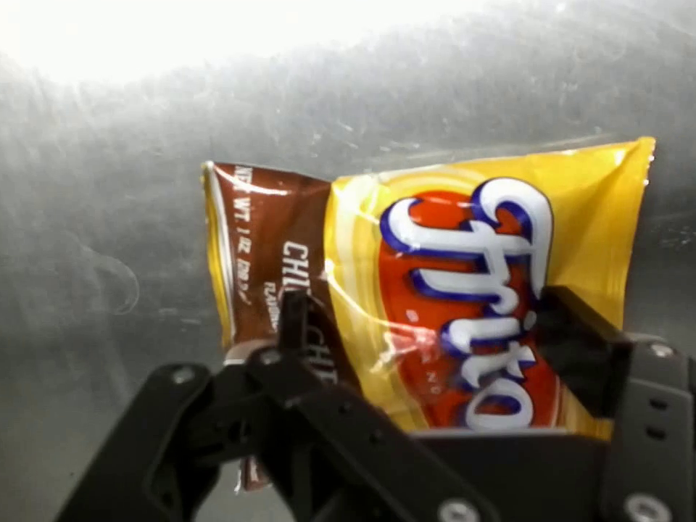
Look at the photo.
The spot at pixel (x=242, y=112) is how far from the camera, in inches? approx. 7.1 inches
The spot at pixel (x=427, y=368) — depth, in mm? approx. 153 millimeters
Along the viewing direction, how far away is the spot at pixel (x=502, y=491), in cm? approx. 8.2 centimeters
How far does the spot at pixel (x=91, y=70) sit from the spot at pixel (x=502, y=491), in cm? approx. 18.2 centimeters
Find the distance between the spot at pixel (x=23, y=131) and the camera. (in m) approx. 0.190 meters
